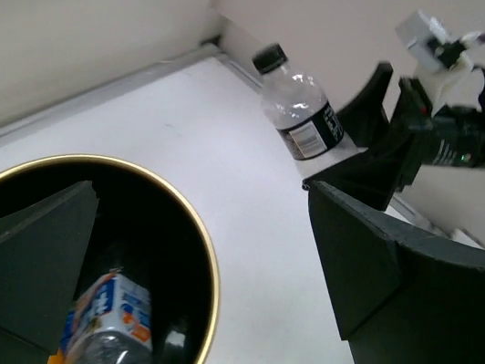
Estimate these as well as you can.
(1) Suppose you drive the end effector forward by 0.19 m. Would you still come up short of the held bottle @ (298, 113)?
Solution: nope
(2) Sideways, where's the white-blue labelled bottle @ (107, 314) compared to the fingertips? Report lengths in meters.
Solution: left: 0.088 m
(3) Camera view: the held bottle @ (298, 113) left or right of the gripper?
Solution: right
